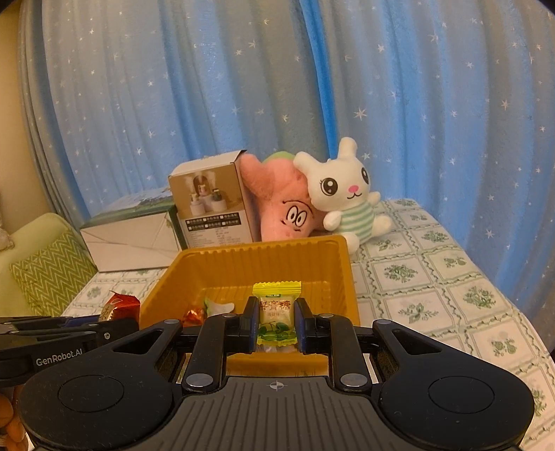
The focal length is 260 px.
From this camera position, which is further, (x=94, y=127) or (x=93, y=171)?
(x=93, y=171)

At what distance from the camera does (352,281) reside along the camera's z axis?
28.8 centimetres

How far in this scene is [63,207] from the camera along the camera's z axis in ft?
3.644

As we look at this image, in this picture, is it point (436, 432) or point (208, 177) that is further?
point (208, 177)

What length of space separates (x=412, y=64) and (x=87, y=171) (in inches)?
52.51

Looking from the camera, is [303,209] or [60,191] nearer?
[303,209]

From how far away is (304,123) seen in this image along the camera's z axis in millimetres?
582

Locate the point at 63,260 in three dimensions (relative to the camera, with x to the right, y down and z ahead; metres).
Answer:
(-0.994, 0.144, 0.915)

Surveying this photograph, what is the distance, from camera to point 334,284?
35.3 cm

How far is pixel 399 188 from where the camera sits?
61.9cm

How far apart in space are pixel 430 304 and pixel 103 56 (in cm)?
120.9

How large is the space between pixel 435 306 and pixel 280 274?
23.7 cm

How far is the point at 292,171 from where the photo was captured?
47.6cm

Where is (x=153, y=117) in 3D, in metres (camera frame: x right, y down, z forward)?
(-0.405, -0.359, 0.746)

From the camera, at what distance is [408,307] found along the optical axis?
1.024ft

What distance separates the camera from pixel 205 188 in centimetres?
45.8

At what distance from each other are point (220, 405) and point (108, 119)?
1.107m

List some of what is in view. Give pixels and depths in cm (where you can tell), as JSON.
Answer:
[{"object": "yellow candy", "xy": [277, 314], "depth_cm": 13.6}, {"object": "green cushion", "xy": [48, 276]}]
